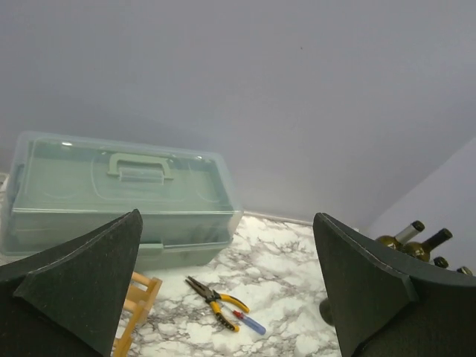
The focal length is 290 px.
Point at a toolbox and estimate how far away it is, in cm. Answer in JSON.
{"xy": [71, 184], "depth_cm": 48.0}
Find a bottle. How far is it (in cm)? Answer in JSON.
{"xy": [419, 251], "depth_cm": 79.9}
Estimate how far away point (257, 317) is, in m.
0.687
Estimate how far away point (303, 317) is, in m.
0.739
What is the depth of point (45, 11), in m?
0.473
